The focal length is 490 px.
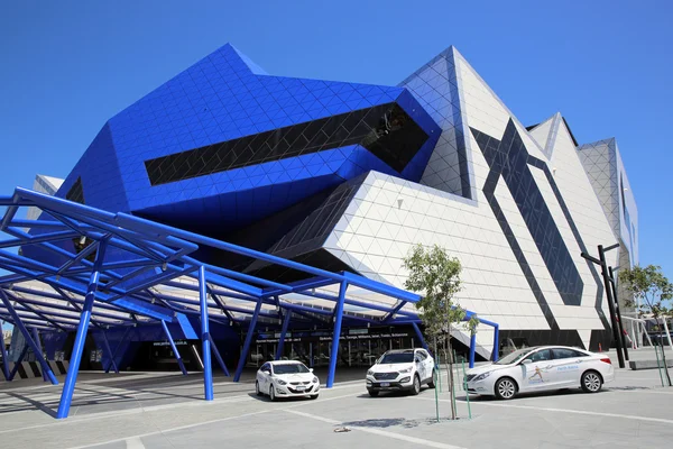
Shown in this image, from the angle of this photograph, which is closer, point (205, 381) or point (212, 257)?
point (205, 381)

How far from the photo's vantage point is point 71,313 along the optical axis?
126ft

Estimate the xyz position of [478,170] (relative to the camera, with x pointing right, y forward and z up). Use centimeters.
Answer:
(1176, 4050, 451)

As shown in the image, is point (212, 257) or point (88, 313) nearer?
point (88, 313)

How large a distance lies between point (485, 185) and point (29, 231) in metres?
49.8

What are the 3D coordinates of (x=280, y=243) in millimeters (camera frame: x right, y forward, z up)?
(-3892, 34250, -1297)

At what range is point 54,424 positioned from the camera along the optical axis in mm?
12820

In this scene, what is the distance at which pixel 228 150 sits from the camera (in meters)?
39.2

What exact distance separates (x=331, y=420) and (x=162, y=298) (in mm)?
17555

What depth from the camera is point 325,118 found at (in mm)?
36562

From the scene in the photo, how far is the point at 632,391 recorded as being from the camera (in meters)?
14.0

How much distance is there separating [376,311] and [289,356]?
987cm

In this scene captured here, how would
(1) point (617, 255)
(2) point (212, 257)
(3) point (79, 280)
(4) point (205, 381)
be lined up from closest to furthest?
(4) point (205, 381)
(3) point (79, 280)
(2) point (212, 257)
(1) point (617, 255)

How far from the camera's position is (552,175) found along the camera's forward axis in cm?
5153

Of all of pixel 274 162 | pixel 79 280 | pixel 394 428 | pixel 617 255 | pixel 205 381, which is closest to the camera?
pixel 394 428

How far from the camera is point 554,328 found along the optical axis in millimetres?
40125

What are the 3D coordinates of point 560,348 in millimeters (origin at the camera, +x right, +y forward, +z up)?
(6483, 14156, -3591)

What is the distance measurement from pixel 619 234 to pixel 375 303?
51.7m

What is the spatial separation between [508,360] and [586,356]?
7.34ft

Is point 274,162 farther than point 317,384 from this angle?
Yes

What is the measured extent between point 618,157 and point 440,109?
141 feet

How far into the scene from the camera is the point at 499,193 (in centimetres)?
4188

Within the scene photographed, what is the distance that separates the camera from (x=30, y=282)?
27.3m
